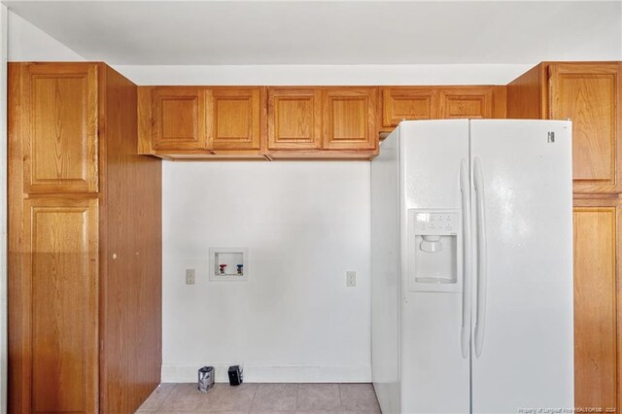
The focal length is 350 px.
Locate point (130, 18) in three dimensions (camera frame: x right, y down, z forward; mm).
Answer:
(-964, -1006, 1879)

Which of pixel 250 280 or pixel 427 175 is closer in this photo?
pixel 427 175

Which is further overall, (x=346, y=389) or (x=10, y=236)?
(x=346, y=389)

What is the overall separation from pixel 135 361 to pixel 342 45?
2.36m

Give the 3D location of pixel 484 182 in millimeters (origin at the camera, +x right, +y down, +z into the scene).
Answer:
(808, -115, 1636)

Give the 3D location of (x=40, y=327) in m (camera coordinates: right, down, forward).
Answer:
(-1.42, 0.64, 1.85)

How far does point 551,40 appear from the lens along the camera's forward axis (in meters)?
2.14

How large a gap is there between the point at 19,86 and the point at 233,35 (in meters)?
1.15

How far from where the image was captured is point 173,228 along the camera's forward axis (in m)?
2.61

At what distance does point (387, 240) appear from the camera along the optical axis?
6.53ft

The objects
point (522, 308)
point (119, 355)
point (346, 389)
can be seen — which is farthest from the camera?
point (346, 389)

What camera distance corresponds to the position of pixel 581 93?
6.17ft

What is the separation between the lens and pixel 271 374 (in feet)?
8.48

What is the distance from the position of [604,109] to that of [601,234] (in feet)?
2.20

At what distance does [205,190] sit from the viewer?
2.61 m

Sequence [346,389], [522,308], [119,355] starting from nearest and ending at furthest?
[522,308] → [119,355] → [346,389]

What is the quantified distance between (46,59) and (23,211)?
930mm

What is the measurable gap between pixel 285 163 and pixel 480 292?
1.56 meters

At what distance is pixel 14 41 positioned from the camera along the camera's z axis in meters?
1.88

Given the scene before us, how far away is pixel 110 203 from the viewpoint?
193 cm

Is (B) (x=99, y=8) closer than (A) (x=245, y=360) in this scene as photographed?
Yes

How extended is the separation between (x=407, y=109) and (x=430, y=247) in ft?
3.46

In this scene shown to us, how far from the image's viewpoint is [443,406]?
1642 mm
